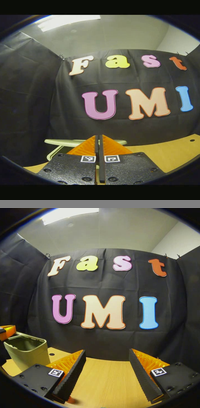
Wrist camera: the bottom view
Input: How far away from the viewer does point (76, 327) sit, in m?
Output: 0.757 meters
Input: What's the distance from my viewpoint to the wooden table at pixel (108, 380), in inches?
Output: 15.0 inches
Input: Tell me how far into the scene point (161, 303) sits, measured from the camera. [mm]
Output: 652 millimeters
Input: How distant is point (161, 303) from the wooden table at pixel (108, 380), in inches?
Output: 30.6 inches
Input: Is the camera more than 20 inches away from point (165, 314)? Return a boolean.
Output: true
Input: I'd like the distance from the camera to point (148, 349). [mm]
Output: 603 millimeters
